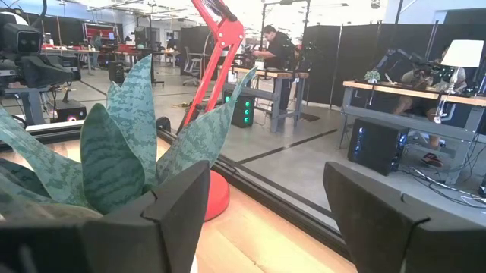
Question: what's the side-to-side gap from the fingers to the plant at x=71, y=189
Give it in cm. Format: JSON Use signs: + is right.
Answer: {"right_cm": -12.0}

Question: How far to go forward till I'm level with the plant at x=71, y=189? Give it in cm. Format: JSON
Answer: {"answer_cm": 3.8}

